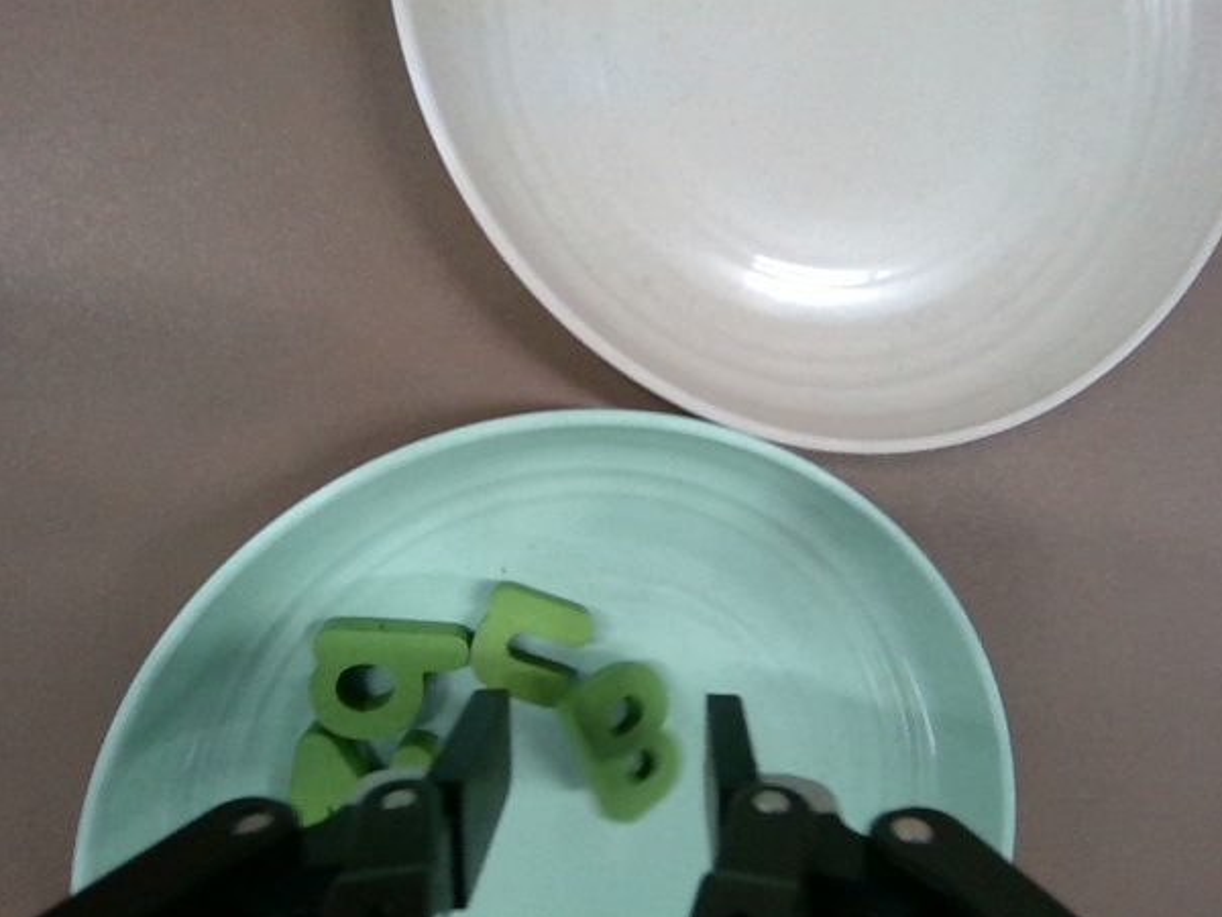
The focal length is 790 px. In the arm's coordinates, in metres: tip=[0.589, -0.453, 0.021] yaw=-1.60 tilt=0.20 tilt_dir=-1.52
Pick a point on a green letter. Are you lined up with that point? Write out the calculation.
Green letter: at (620, 734)
Going straight down, the gripper lands at: (606, 759)
Offset right in the image ≈ 0.002 m
Offset up in the image ≈ 0.009 m
Image right, in the arm's axes = (cos(yaw), sin(yaw)) = (cos(-1.60), sin(-1.60)) = (-0.029, -1.000)
Image up, in the arm's axes = (-sin(yaw), cos(yaw)) = (1.000, -0.029)
Move = offset right × image right + offset up × image up = 0.002 × (-0.029, -1.000) + 0.009 × (1.000, -0.029) = (0.009, -0.002) m
Goal = tip + move = (0.589, -0.453) + (0.009, -0.002) = (0.598, -0.455) m
Length of the move = √(0.009² + (-0.002)²) = 0.009 m
Lined up (within 0.02 m)? 0.009 < 0.02, so yes
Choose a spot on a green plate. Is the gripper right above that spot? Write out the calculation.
Green plate: at (813, 573)
Going straight down, the gripper lands at: (606, 759)
Offset right in the image ≈ 0.051 m
Offset up in the image ≈ 0.034 m
Image right, in the arm's axes = (cos(yaw), sin(yaw)) = (cos(-1.60), sin(-1.60)) = (-0.029, -1.000)
Image up, in the arm's axes = (-sin(yaw), cos(yaw)) = (1.000, -0.029)
Move = offset right × image right + offset up × image up = 0.051 × (-0.029, -1.000) + 0.034 × (1.000, -0.029) = (0.033, -0.052) m
Goal = tip + move = (0.589, -0.453) + (0.033, -0.052) = (0.622, -0.505) m
Length of the move = √(0.033² + (-0.052)²) = 0.062 m
Lined up (within 0.02 m)? 0.062 ≥ 0.02, so no
